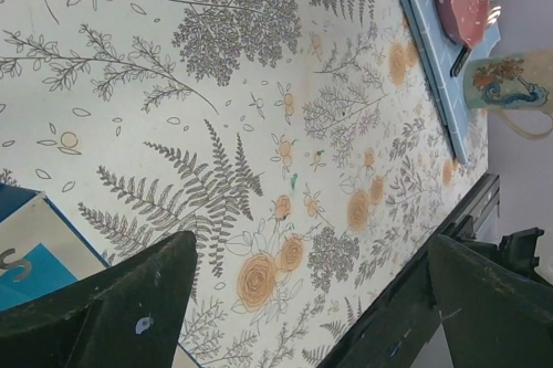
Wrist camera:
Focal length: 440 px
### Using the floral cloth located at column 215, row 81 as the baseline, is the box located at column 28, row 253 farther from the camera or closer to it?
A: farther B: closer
B

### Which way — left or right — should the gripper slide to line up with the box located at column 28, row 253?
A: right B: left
B

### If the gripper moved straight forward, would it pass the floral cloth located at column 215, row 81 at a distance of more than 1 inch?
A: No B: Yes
B

